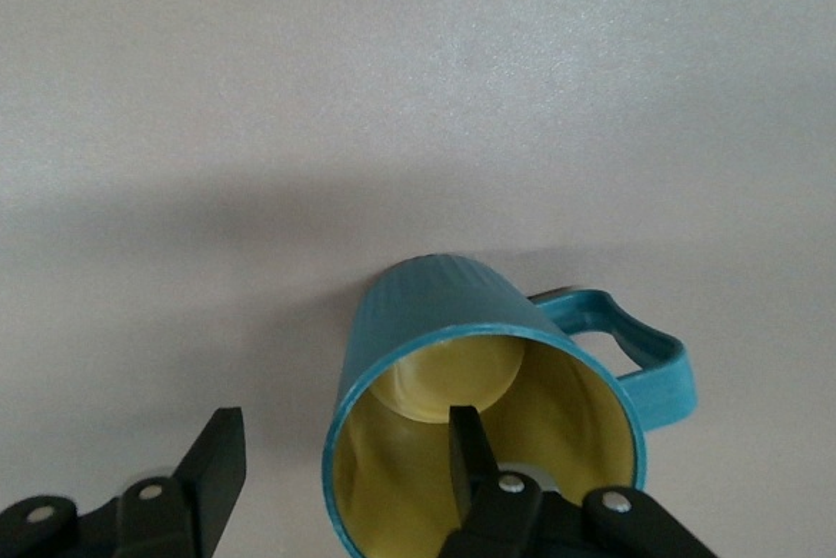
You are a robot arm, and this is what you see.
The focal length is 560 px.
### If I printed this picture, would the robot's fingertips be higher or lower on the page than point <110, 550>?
In the picture, the robot's fingertips appear higher than point <110, 550>.

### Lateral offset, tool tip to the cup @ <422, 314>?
0.8 inches right, roughly.

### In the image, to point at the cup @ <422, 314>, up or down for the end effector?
Direction: up.

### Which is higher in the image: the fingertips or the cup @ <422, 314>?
In the image, the cup @ <422, 314> appears higher than the fingertips.

